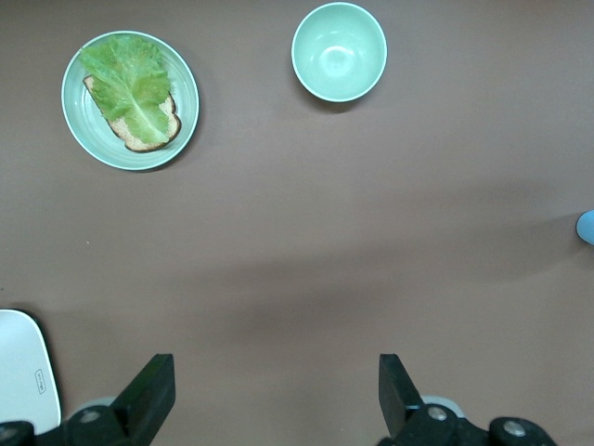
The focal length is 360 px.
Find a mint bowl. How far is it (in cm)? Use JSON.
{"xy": [339, 48], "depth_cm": 54.1}
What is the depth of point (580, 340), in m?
0.636
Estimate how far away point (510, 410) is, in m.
0.650
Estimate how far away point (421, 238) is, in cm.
59.9
